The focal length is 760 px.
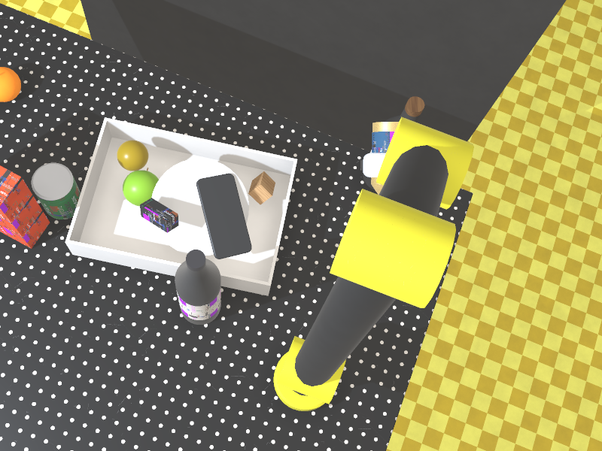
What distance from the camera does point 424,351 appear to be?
2.168 metres

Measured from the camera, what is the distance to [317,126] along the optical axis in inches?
91.00

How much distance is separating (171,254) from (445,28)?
0.783 metres

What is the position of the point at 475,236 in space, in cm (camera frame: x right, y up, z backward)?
(52.6, -3.3, -230.2)

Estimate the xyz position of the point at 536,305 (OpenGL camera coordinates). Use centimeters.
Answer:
(69.6, -23.6, -224.8)

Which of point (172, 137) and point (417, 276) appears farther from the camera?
point (172, 137)

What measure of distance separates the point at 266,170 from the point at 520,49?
62.0 centimetres

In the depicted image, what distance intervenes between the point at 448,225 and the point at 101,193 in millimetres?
946

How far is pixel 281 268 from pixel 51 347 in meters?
0.449

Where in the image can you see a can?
(56, 190)

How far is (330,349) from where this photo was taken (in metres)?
1.002

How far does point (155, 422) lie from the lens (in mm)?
1361

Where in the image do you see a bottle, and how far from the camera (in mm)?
(199, 288), 1228 mm

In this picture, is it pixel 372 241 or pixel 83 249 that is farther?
pixel 83 249

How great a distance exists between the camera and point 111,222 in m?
1.474

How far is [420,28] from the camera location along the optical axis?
171.8cm

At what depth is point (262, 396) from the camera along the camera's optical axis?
1.395m

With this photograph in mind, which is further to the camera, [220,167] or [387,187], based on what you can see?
[220,167]

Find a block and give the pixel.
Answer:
[262, 188]

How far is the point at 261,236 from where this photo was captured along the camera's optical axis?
1494mm

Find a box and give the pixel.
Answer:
(159,215)
